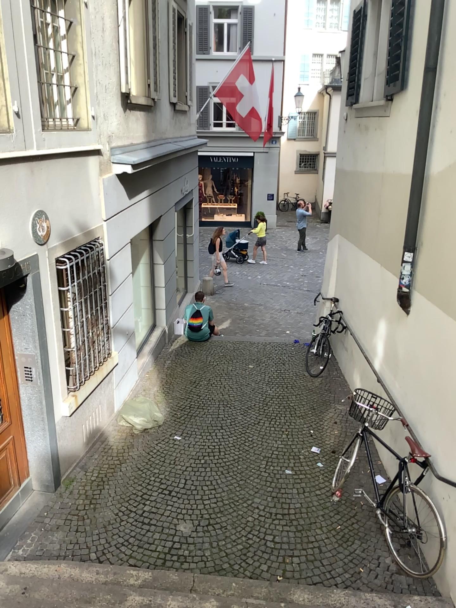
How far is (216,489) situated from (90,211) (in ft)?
9.79

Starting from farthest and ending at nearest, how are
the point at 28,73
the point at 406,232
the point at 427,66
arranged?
the point at 406,232, the point at 427,66, the point at 28,73

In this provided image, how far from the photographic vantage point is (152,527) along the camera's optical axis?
4.38 m

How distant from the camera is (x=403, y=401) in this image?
4.64m

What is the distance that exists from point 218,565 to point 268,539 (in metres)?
0.55

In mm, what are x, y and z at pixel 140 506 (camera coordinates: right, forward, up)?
(-804, 4664, -1930)

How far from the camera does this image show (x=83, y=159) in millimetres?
4688

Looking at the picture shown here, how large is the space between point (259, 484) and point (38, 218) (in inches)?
127

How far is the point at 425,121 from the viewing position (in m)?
4.24

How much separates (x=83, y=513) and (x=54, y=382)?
1.21 metres

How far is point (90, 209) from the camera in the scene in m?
4.95

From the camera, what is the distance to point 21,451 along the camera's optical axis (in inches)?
178

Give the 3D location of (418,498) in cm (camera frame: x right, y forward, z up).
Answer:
(158, 418, -167)

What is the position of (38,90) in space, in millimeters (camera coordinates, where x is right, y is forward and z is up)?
(-1678, 4473, 1838)

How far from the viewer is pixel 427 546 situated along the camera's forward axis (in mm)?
3955

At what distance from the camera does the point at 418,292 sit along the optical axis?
15.0 feet

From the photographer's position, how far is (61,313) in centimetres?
457

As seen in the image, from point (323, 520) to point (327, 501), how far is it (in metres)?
0.30

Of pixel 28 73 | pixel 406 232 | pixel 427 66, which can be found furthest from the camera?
pixel 406 232

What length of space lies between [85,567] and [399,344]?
3.29 m

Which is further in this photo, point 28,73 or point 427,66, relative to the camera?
point 427,66

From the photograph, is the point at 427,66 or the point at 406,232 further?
the point at 406,232
